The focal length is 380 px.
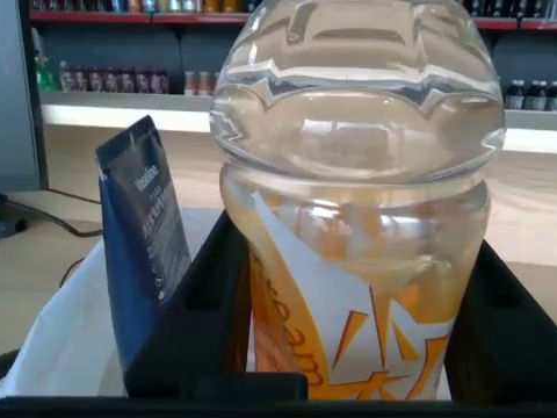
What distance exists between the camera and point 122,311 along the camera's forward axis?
0.174 metres

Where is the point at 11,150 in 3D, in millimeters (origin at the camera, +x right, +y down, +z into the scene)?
(-254, -56, 383)

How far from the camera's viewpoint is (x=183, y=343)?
7.2 cm

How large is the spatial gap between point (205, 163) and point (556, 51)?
1747mm

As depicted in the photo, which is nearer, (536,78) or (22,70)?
(22,70)

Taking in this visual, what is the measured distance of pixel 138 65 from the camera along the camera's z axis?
174.9 cm

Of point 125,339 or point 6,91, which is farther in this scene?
point 6,91

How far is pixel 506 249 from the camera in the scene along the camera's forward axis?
44.2 centimetres

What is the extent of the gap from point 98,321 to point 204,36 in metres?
1.695

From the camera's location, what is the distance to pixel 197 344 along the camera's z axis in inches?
2.81

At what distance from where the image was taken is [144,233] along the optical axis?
0.162 m

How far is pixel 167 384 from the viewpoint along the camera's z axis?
6.5 cm

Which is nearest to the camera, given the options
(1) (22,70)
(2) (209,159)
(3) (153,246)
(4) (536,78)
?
(3) (153,246)

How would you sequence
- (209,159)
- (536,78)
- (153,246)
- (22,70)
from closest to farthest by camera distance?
1. (153,246)
2. (22,70)
3. (209,159)
4. (536,78)

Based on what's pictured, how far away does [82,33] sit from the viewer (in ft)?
5.465

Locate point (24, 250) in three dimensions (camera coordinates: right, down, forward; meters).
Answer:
(-0.308, 0.050, 0.489)

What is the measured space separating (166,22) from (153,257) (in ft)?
5.299

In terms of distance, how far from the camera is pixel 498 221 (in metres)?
0.433

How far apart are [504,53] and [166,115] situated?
1715mm

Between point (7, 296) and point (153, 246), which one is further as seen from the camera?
point (7, 296)

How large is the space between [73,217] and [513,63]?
1776mm

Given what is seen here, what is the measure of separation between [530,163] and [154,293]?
408 mm

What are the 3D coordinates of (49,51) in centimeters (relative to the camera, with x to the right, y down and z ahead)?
(-97.1, -67.1, 170.0)
